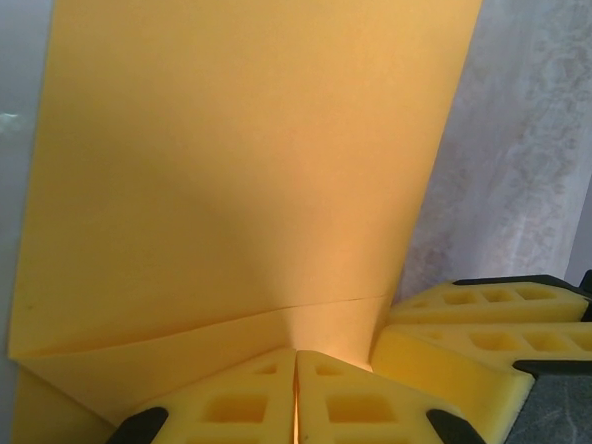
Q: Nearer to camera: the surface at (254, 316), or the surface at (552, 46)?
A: the surface at (254, 316)
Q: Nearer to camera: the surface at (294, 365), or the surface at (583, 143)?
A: the surface at (294, 365)
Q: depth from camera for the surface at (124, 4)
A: 2.0 inches
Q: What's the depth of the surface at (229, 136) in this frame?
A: 2.7 inches
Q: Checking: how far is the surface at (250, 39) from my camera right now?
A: 2.6 inches
